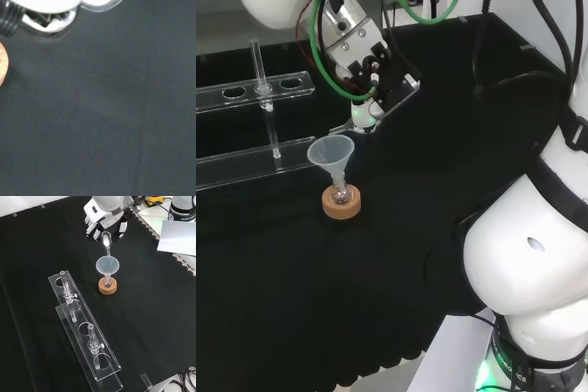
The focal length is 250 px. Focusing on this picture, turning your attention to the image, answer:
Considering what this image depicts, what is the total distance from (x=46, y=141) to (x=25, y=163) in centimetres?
3.6

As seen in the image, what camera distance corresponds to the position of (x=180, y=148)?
0.425m

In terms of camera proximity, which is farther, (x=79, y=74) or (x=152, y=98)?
(x=152, y=98)

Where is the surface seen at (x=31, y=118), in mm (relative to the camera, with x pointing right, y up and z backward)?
(-86, -26, -323)

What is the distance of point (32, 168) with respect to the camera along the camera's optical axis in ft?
0.998

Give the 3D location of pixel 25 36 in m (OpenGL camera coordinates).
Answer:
(-0.102, 0.088, -0.356)

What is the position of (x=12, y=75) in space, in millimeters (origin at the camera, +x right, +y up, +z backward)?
(-111, 30, -330)

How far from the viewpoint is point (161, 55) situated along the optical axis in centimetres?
47.7

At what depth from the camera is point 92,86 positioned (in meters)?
0.382

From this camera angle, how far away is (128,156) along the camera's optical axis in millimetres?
372

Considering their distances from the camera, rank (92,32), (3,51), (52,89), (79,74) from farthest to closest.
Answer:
(92,32) > (79,74) > (52,89) > (3,51)

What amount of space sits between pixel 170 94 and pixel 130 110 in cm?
10.1

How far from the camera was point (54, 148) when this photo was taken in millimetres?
325

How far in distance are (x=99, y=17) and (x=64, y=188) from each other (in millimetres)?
283

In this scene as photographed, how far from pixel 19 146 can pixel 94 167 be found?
0.104 m

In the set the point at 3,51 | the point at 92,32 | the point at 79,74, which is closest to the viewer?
the point at 3,51

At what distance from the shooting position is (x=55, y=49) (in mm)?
372

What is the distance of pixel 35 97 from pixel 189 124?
281mm

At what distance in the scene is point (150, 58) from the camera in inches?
18.15

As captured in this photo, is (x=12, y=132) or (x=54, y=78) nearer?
(x=12, y=132)

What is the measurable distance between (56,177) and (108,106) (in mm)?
131

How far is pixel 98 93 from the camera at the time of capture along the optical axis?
1.258ft

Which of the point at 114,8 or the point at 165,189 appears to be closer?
the point at 165,189
